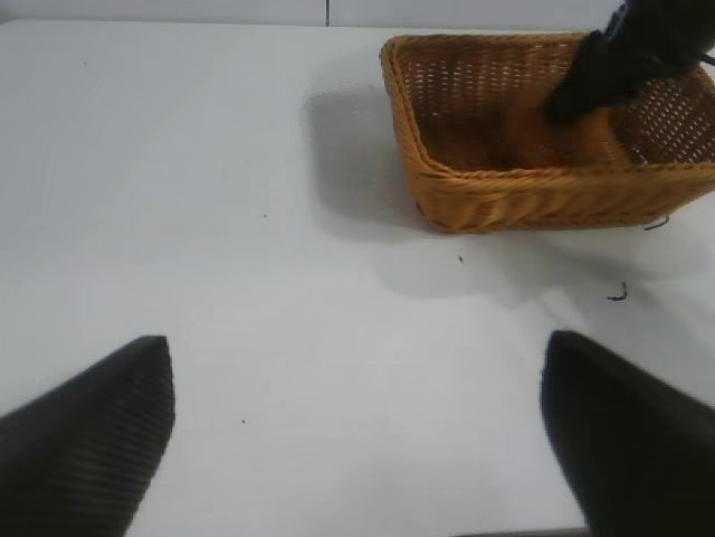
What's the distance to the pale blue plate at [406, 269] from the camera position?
No pale blue plate in this image.
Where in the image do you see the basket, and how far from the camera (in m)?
[502, 186], 0.399 m
